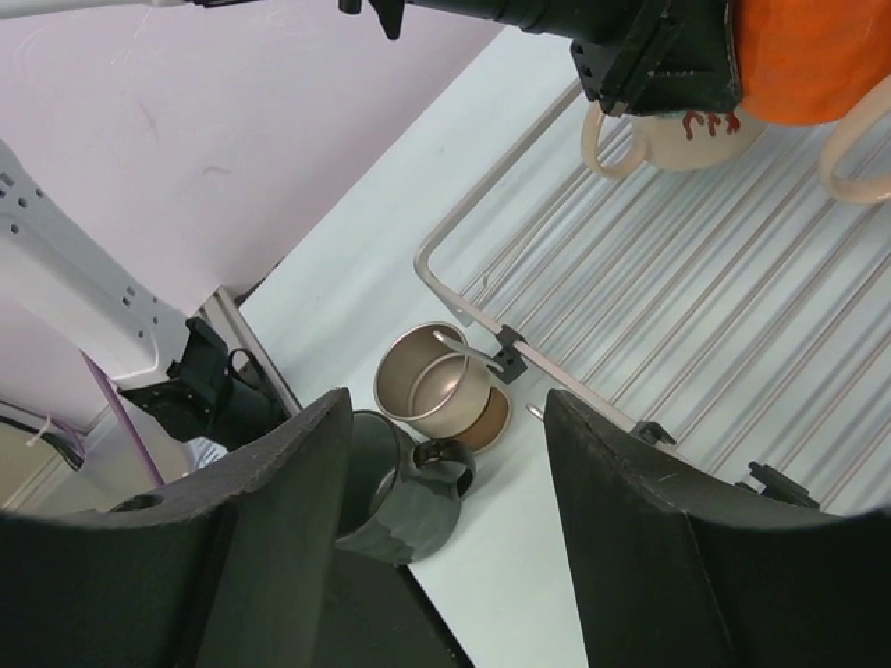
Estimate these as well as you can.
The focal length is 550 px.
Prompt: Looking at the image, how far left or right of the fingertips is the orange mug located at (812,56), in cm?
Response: My estimate is 17.1 cm right.

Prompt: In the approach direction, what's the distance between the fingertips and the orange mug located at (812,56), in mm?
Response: Approximately 181 mm.

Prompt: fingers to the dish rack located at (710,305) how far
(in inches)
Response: Around 11.6 in, I'd say.

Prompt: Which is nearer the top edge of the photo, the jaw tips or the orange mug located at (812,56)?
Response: The orange mug located at (812,56) is closer to the top edge than the jaw tips.

